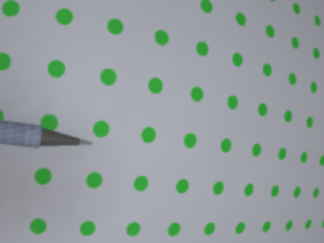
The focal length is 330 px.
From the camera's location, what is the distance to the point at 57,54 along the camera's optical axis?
0.188m

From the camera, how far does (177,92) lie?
0.227 meters

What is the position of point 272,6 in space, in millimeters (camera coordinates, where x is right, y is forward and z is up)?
(98, 265, 99)

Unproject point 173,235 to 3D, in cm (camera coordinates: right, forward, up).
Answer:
(1.0, 23.5, -8.3)

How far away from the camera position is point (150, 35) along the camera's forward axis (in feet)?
0.706

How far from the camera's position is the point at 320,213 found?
0.318 m

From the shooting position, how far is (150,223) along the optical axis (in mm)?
225

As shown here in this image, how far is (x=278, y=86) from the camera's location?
0.272 meters

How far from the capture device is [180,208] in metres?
0.235

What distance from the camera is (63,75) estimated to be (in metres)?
0.191

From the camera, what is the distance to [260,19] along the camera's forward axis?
259mm

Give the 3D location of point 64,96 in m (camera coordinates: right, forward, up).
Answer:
(-0.058, 0.192, 0.015)
